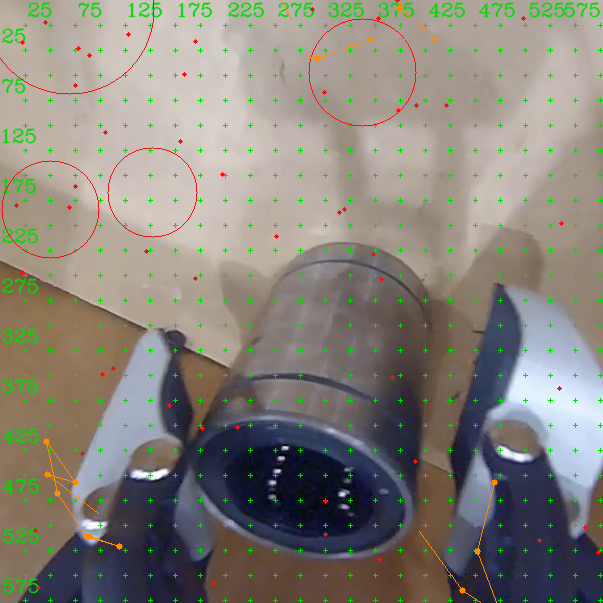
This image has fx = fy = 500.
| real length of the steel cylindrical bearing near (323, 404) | 8 cm |
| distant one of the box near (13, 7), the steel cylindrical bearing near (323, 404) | the box |
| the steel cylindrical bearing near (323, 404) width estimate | 4 cm |
